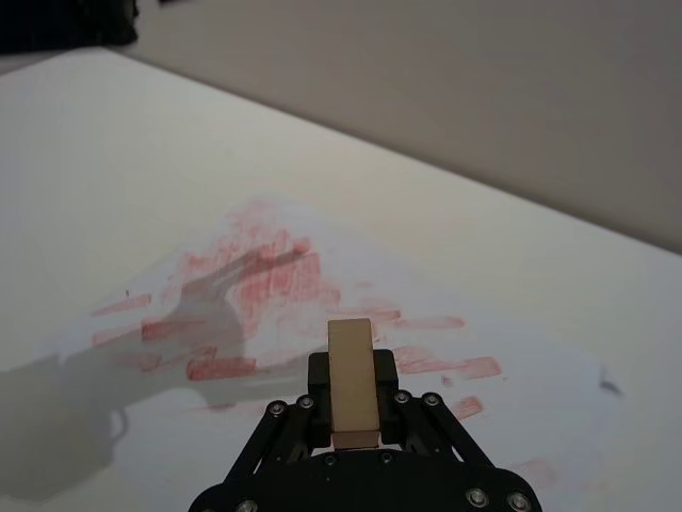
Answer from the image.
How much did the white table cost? Can't tell from the photo.
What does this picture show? A black robot gripper holds a tan rectangular block over a white surface covered with red smears, with a shadow falling across the left side.
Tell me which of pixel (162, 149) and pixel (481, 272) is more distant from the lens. My answer is pixel (162, 149).
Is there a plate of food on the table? No, there is no plate of food on the table.
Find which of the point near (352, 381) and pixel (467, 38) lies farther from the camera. Pixel (467, 38) sits farther back.
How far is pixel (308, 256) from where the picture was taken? 31.1 cm, roughly.
